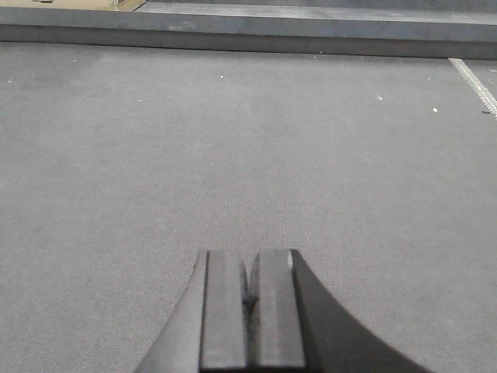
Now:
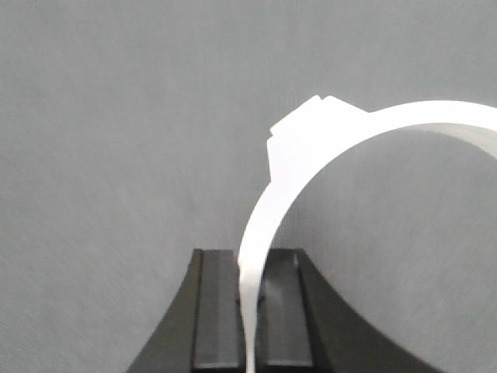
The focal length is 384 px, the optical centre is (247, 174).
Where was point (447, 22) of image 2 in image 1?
[382, 161]
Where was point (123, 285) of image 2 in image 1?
out of view
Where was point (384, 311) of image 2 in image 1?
out of view
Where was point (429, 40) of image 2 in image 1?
[368, 175]
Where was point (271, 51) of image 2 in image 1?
[236, 185]
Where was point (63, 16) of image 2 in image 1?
[54, 159]
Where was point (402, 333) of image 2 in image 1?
out of view
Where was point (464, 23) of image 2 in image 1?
[396, 162]
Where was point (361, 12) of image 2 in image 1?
[311, 154]
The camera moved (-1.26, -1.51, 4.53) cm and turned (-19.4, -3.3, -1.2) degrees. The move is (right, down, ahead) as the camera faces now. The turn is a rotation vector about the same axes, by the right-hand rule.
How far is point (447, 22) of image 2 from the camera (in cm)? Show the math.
In image 1: (382, 161)
Lens distortion: small
Without the rotation = (382, 161) rotated by (19.4, 3.3, 1.2) degrees = (420, 25)
Parallax in x = 420 − 447 = -27 px
Pixels from centre = 420 − 247 = 173 px
Depth = (focal length × move right − pixels from centre × move ahead) / parallax = (384 × (-1.26) − 173 × 4.53) / (-27) = (-483.84 − 783.69) / (-27) = -1267.53 / (-27) = 46.9 cm
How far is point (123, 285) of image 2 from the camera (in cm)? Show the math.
In image 1: out of view, so can't triangulate
Depth by eye ≈ 33.8 cm
